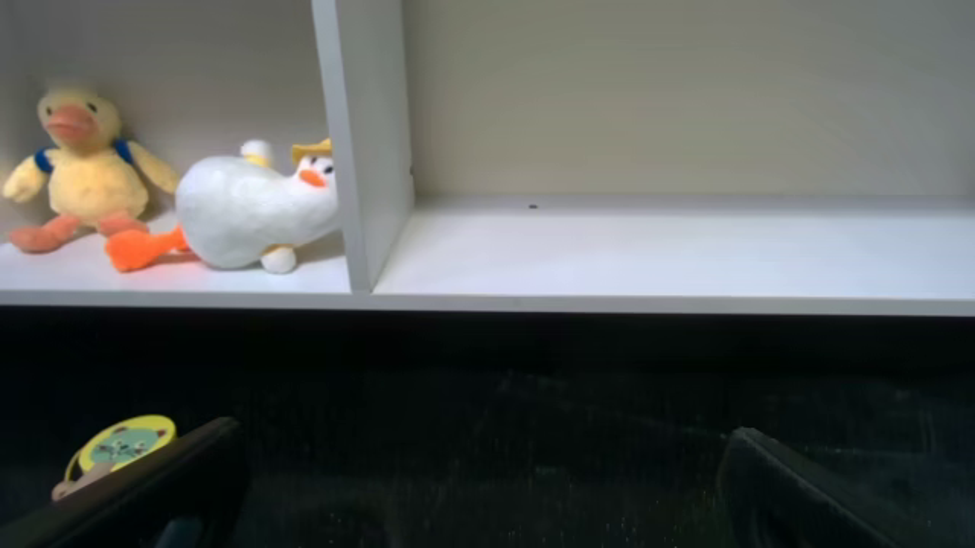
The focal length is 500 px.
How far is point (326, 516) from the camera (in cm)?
27.0
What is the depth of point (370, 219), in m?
0.318
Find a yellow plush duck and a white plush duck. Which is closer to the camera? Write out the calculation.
Yellow plush duck: pixel (99, 195), depth ≈ 39.3 cm
White plush duck: pixel (252, 212), depth ≈ 32.8 cm
Comparison: 32.8 < 39.3
Answer: white plush duck
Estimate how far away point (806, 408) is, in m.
0.331
